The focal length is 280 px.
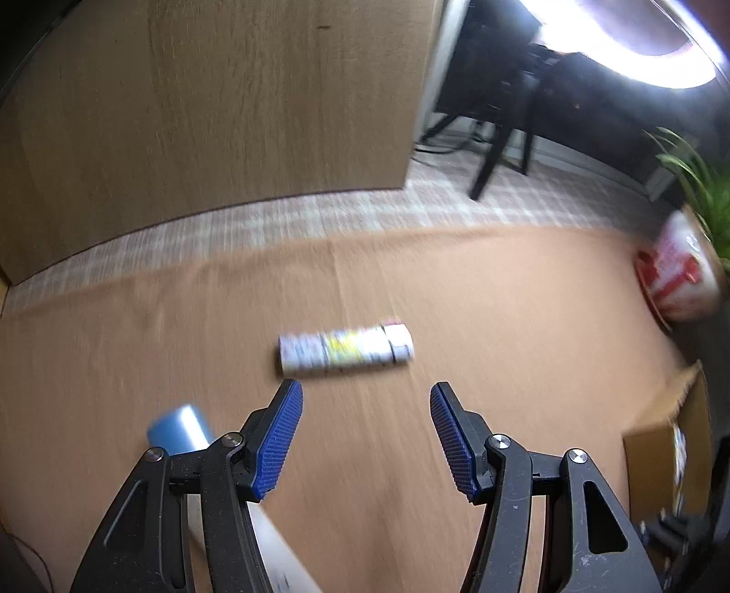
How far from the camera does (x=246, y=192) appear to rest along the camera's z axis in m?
0.221

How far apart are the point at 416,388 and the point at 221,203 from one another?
22.8 cm

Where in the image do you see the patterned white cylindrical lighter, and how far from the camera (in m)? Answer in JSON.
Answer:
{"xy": [345, 352], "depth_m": 0.170}

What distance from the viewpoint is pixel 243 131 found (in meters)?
0.175

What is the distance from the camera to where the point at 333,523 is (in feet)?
0.431

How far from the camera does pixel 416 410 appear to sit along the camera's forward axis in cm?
16.9

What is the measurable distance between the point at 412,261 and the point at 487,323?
7.6 centimetres

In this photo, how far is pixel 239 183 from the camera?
21.1 centimetres

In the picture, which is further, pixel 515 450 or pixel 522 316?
pixel 522 316

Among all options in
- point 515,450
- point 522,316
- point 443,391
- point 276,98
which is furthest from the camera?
point 522,316

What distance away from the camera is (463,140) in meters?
0.333

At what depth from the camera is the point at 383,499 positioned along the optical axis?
14.2 centimetres

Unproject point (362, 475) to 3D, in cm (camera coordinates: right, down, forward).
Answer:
(-0.3, 9.8, 14.7)

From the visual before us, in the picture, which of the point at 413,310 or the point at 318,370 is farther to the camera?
the point at 413,310

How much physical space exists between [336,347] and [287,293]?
5.5 centimetres

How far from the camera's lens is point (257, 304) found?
18.5cm

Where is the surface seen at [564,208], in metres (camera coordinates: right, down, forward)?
(0.280, -0.146, 0.307)

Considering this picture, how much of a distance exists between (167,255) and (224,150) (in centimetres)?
10.1
